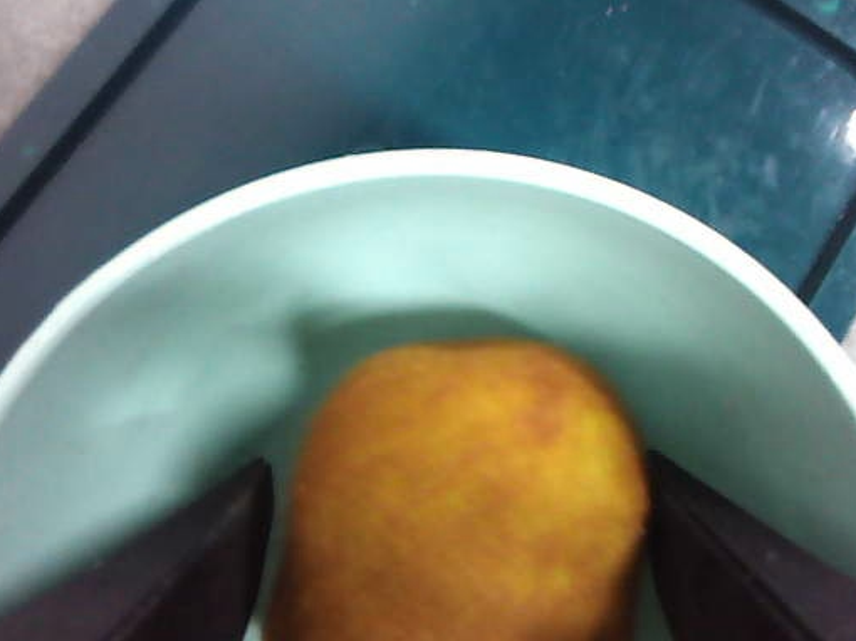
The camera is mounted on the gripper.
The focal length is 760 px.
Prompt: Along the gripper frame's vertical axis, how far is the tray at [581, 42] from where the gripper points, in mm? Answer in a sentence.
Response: In the tool frame, the up-or-down offset from the tool line to the tray at [581, 42] is 64 millimetres up.

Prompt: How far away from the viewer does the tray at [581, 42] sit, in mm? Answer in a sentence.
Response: Seen from the camera, the tray at [581, 42] lies at a depth of 169 millimetres.

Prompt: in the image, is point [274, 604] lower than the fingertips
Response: Yes.

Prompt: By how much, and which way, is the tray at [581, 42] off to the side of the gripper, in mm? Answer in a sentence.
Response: To line the gripper up with the tray at [581, 42], it needs to move 26 millimetres to the right.

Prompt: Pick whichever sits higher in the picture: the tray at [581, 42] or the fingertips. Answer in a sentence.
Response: The tray at [581, 42] is higher in the picture.

